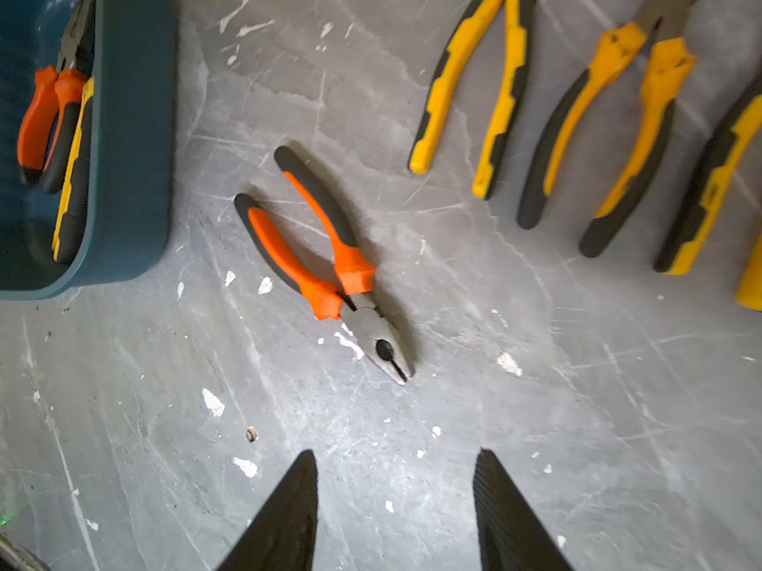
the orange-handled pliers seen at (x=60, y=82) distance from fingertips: 345mm.
